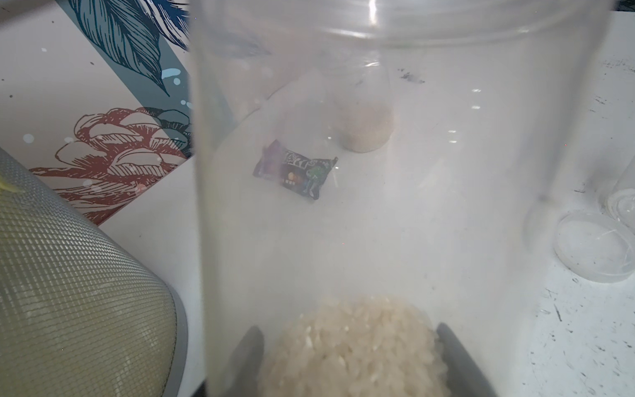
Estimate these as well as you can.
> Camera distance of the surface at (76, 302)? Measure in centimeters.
Estimated at 20.8 cm.
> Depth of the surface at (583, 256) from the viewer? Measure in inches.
Around 8.5 in.
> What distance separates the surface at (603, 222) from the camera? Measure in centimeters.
The depth is 22.5 cm.
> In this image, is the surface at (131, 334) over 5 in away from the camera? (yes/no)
Yes.
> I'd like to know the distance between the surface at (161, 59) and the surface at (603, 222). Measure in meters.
About 0.586 m.
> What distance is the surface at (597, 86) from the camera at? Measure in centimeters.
The camera is 31.8 cm from the surface at (597, 86).
